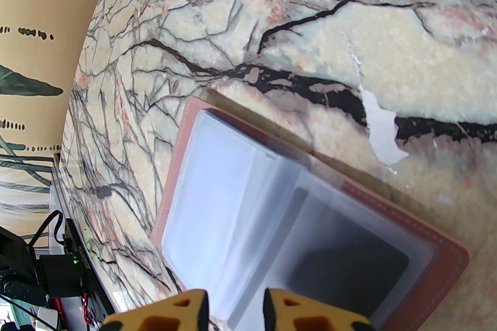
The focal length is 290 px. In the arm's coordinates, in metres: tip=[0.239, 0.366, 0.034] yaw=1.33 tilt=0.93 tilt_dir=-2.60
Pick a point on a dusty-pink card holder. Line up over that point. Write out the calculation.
Dusty-pink card holder: at (437, 252)
Where the gripper would land: (282, 262)
Error right in the picture ≈ 0.060 m
Error up in the picture ≈ 0.008 m
Picture right, in the arm's axes = (cos(yaw), sin(yaw)) = (cos(1.33), sin(1.33)) = (0.238, 0.971)
Picture up, in the arm's axes = (-sin(yaw), cos(yaw)) = (-0.971, 0.238)
Move = error right × picture right + error up × picture up = 0.060 × (0.238, 0.971) + 0.008 × (-0.971, 0.238) = (0.007, 0.060) m
Target = tip + move = (0.239, 0.366) + (0.007, 0.060) = (0.246, 0.426) m
Distance to move = √(0.007² + 0.060²) = 0.060 m
Lined up before moving (within 0.02 m)? 0.060 ≥ 0.02, so no
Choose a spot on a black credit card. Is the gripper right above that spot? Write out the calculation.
Black credit card: at (347, 261)
Where the gripper would land: (282, 262)
Error right in the picture ≈ 0.028 m
Error up in the picture ≈ 0.005 m
Picture right, in the arm's axes = (cos(yaw), sin(yaw)) = (cos(1.33), sin(1.33)) = (0.238, 0.971)
Picture up, in the arm's axes = (-sin(yaw), cos(yaw)) = (-0.971, 0.238)
Move = error right × picture right + error up × picture up = 0.028 × (0.238, 0.971) + 0.005 × (-0.971, 0.238) = (0.002, 0.028) m
Target = tip + move = (0.239, 0.366) + (0.002, 0.028) = (0.241, 0.394) m
Distance to move = √(0.002² + 0.028²) = 0.028 m
Lined up (within 0.02 m)? 0.028 ≥ 0.02, so no
